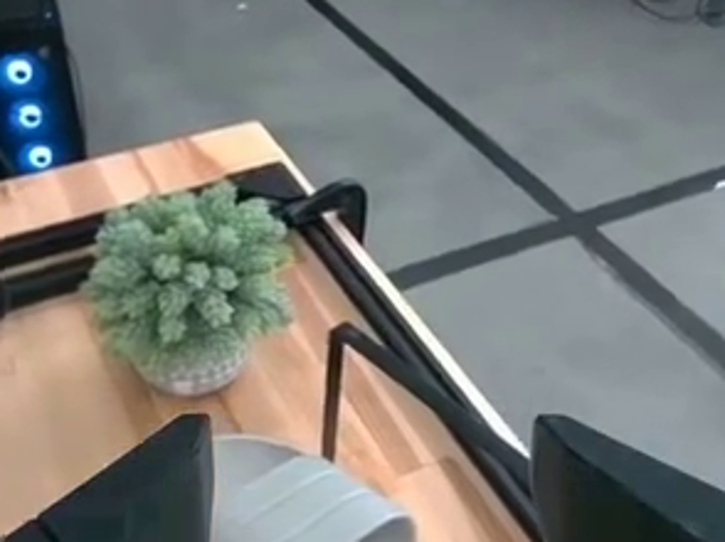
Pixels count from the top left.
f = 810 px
Could you tell me the width of the small fuzzy green plant at <188, 277>, in metres? Answer: About 0.138m, judging by the image.
Let me know the depth of the small fuzzy green plant at <188, 277>. Give it in metres. Answer: The camera is 0.523m from the small fuzzy green plant at <188, 277>.
